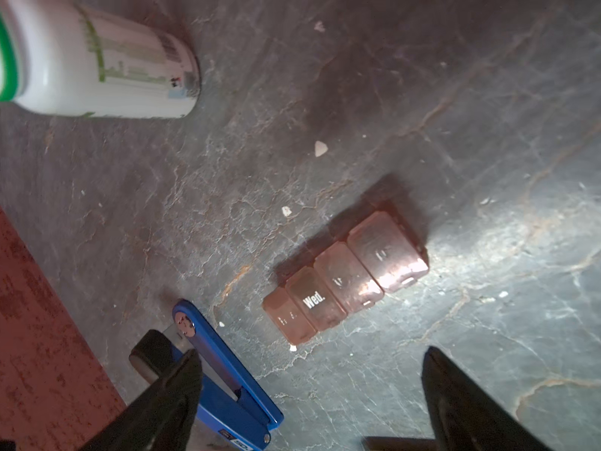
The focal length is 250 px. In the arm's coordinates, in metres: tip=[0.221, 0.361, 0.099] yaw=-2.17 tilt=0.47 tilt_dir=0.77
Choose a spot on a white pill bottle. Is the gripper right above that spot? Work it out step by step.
White pill bottle: pixel (52, 55)
Spot straight below the gripper: (355, 273)
Offset right in the image ≈ -0.116 m
Offset up in the image ≈ 0.102 m
Image right, in the arm's axes = (cos(yaw), sin(yaw)) = (cos(-2.17), sin(-2.17)) = (-0.564, -0.826)
Image up, in the arm's axes = (-sin(yaw), cos(yaw)) = (0.826, -0.564)
Move = offset right × image right + offset up × image up = -0.116 × (-0.564, -0.826) + 0.102 × (0.826, -0.564) = (0.150, 0.038) m
Target = tip + move = (0.221, 0.361) + (0.150, 0.038) = (0.371, 0.399) m
Length of the move = √(0.150² + 0.038²) = 0.155 m
Lined up (within 0.02 m)? 0.155 ≥ 0.02, so no
